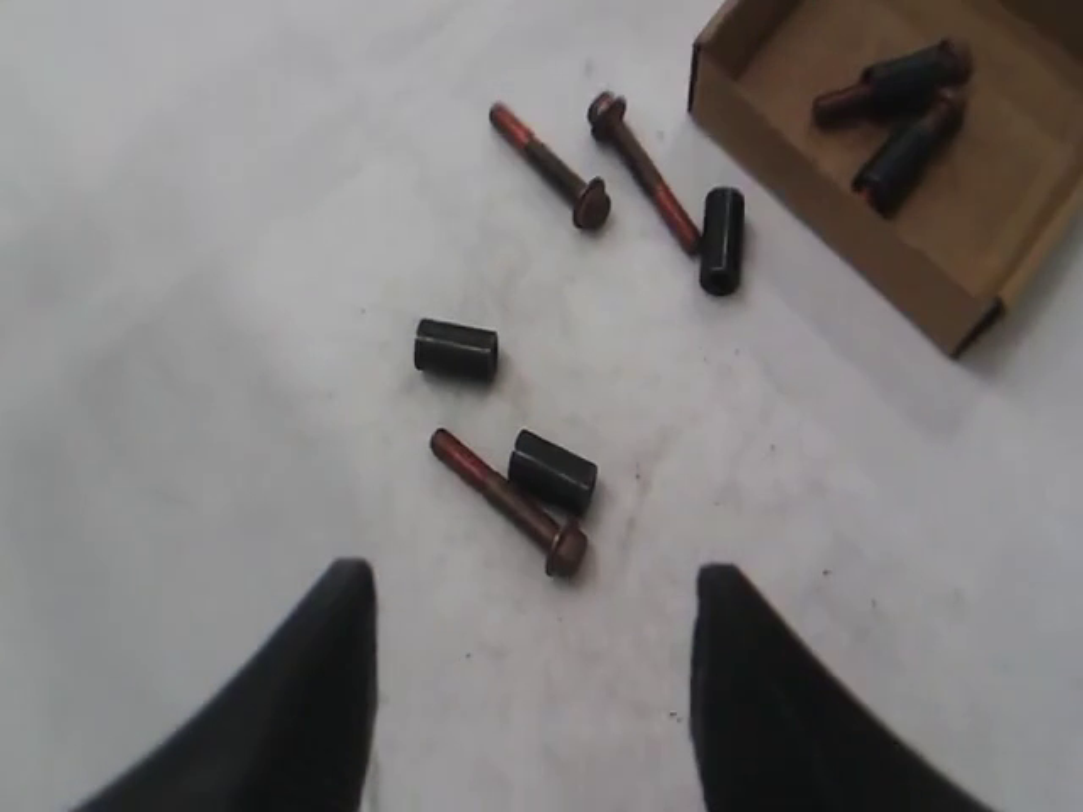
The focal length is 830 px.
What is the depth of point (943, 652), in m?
0.261
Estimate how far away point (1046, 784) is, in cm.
24.8
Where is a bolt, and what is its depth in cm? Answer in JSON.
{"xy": [562, 545], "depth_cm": 27.7}
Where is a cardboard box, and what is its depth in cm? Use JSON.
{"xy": [999, 198], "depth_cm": 32.3}
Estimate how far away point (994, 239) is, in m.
0.317
